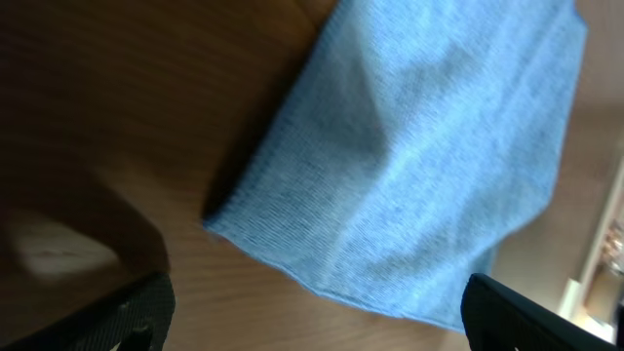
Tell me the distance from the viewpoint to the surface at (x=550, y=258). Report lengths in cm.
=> About 58.6cm.
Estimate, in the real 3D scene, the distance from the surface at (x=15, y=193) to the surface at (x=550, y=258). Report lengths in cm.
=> About 73.9cm.
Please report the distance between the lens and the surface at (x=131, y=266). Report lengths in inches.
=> About 3.8in.
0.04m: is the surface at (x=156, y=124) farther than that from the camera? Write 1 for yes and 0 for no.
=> 1
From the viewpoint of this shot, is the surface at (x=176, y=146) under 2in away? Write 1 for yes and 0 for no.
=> 0
